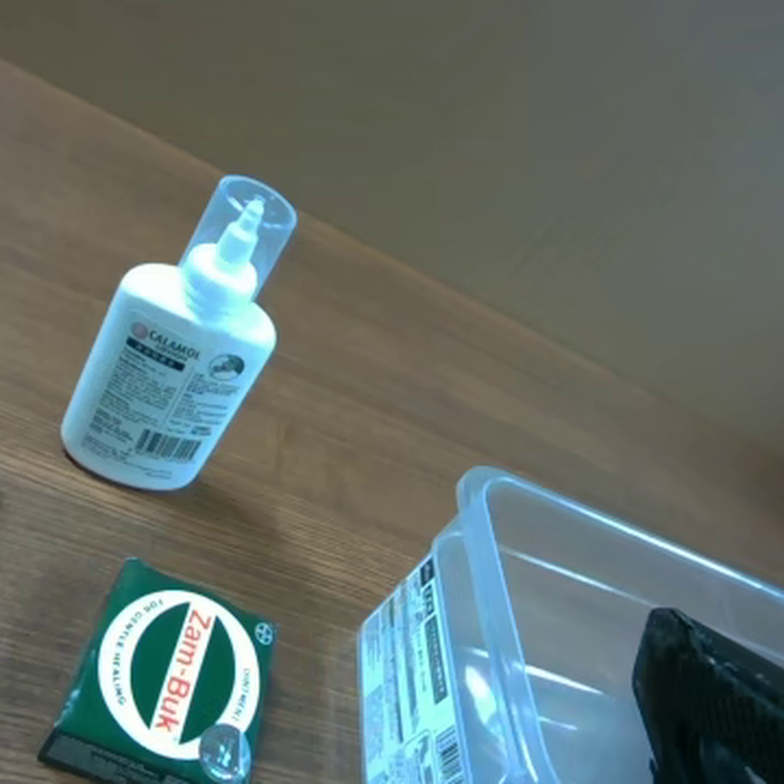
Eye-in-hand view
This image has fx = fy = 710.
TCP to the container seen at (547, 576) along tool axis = 167 millimeters
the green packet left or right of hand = Left
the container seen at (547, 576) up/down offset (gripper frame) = Down: 131 millimeters
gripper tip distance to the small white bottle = 177 millimeters
